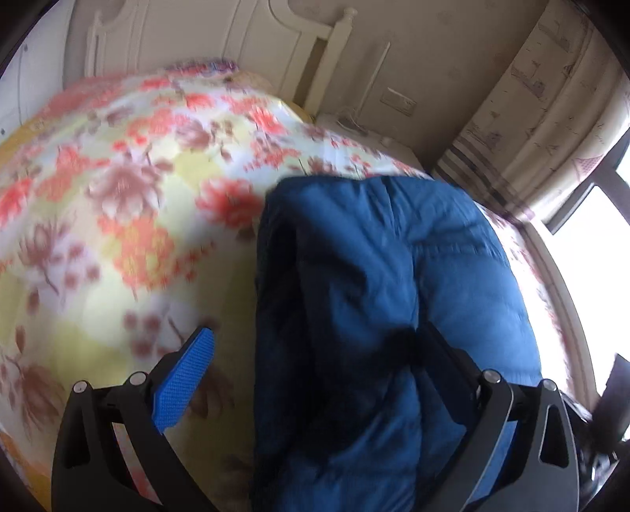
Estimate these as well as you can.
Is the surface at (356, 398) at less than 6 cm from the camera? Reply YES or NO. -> NO.
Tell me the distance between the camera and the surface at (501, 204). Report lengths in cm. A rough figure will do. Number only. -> 62
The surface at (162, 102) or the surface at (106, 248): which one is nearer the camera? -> surface at (106, 248)
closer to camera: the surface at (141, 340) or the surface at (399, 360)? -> surface at (399, 360)
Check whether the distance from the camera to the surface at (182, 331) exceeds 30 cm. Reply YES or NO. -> NO.
